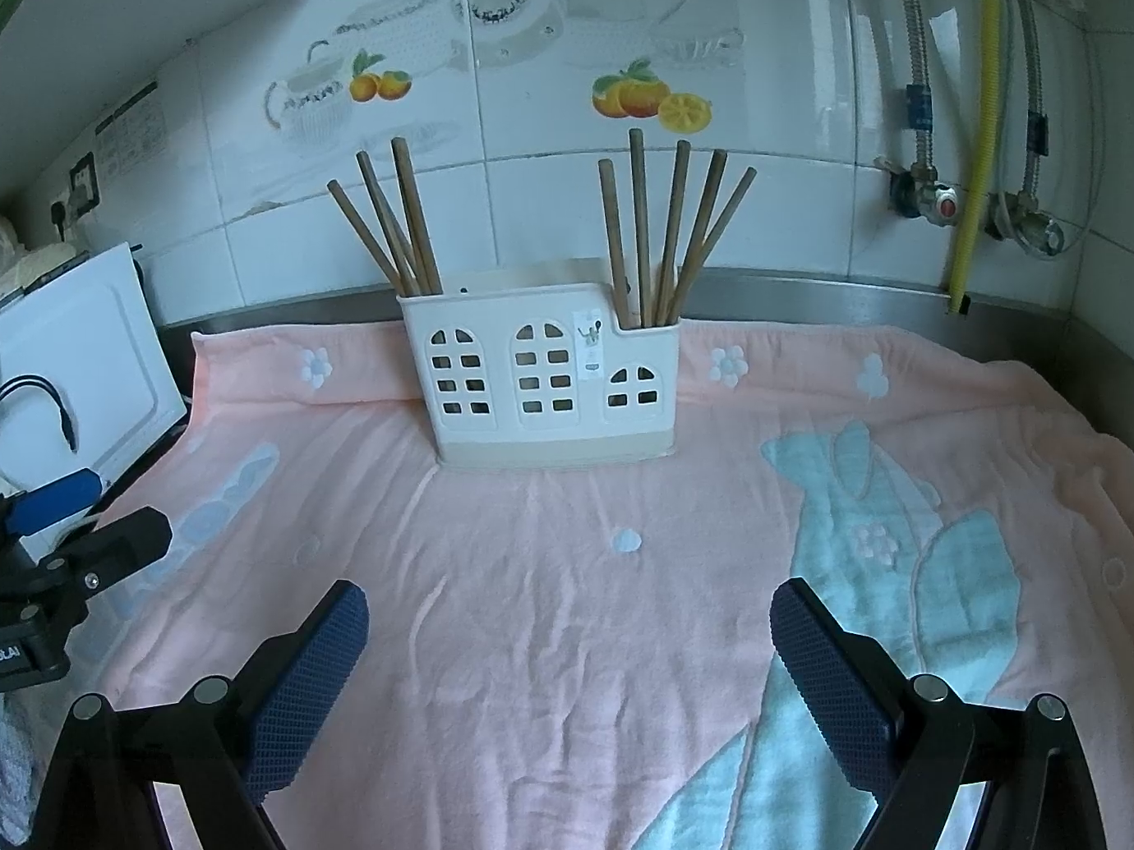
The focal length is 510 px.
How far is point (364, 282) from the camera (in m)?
0.480
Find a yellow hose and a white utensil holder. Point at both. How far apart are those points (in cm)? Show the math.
Yellow hose: pixel (961, 268), depth ≈ 35.4 cm
White utensil holder: pixel (527, 369), depth ≈ 34.8 cm
Difference across the image ≈ 42.4 cm
Depth difference = 35.4 - 34.8 = 0.6 cm
Straight-line distance = sqrt(difference across the image^2 + depth difference^2) = sqrt(42.4^2 + 0.6^2) = 42.4 cm
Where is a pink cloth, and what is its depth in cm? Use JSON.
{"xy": [541, 683], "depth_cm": 23.9}
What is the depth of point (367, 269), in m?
0.471
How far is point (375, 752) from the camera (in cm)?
20.7
